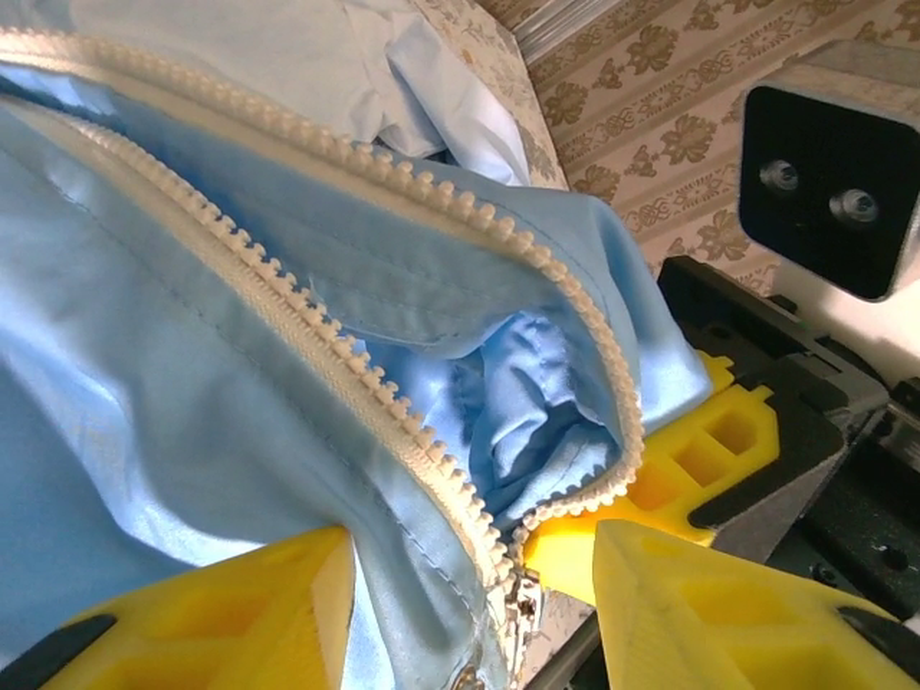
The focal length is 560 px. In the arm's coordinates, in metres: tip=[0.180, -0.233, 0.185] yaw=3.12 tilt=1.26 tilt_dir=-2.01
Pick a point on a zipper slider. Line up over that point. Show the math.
Zipper slider: at (525, 597)
Going straight down, the gripper lands at: (468, 552)
Offset right in the image ≈ 0.023 m
Offset up in the image ≈ -0.004 m
Image right, in the arm's axes = (cos(yaw), sin(yaw)) = (cos(3.12), sin(3.12)) = (-1.000, 0.022)
Image up, in the arm's axes = (-sin(yaw), cos(yaw)) = (-0.022, -1.000)
Move = offset right × image right + offset up × image up = 0.023 × (-1.000, 0.022) + (-0.004) × (-0.022, -1.000) = (-0.023, 0.005) m
Goal = tip + move = (0.180, -0.233) + (-0.023, 0.005) = (0.157, -0.228) m
Length of the move = √((-0.023)² + 0.005²) = 0.024 m
Lined up before moving (within 0.02 m)? 0.024 ≥ 0.02, so no
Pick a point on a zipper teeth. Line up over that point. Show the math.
Zipper teeth: at (496, 229)
Going straight down, the gripper lands at: (468, 552)
Offset right in the image ≈ -0.026 m (as if seen from straight overhead; perspective puts the point's pixel right of the landing spot)
Offset up in the image ≈ 0.038 m
Image right, in the arm's axes = (cos(yaw), sin(yaw)) = (cos(3.12), sin(3.12)) = (-1.000, 0.022)
Image up, in the arm's axes = (-sin(yaw), cos(yaw)) = (-0.022, -1.000)
Move = offset right × image right + offset up × image up = -0.026 × (-1.000, 0.022) + 0.038 × (-0.022, -1.000) = (0.025, -0.039) m
Goal = tip + move = (0.180, -0.233) + (0.025, -0.039) = (0.205, -0.272) m
Length of the move = √(0.025² + (-0.039)²) = 0.046 m
Lined up before moving (within 0.02 m)? 0.046 ≥ 0.02, so no
